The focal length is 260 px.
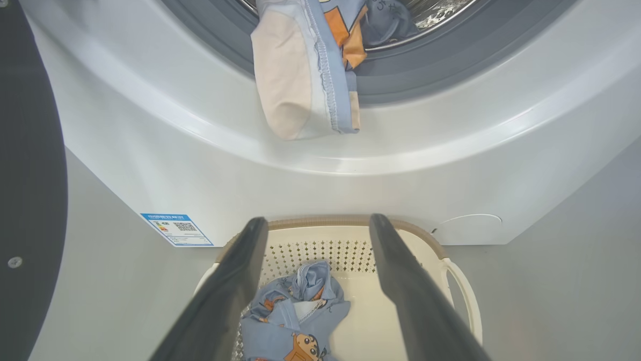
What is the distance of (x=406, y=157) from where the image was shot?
0.913 feet

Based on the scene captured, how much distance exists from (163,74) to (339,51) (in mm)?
139

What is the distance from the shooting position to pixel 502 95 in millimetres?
220

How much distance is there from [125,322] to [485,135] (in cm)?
54.1

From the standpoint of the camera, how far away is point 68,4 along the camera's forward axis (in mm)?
159

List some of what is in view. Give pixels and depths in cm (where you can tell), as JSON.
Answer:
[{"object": "washing machine door", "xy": [20, 177]}, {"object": "garment", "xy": [299, 322], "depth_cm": 34.0}]

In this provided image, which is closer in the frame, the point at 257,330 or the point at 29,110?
the point at 29,110

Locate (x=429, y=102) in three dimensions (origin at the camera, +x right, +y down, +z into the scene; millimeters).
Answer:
(95, -68, 230)

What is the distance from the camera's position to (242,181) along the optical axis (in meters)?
0.293

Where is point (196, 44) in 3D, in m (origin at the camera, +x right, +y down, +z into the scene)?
(-0.090, -0.099, 0.189)

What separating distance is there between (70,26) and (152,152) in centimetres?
11.6

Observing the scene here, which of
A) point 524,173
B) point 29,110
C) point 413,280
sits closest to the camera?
point 413,280

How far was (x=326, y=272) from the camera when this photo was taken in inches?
15.35

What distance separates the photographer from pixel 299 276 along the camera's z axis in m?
0.392

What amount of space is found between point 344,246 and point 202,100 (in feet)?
0.867

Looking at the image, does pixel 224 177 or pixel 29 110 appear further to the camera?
pixel 224 177

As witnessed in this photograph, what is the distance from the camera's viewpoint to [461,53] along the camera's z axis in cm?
20.6

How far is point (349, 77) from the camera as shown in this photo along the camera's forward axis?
211mm
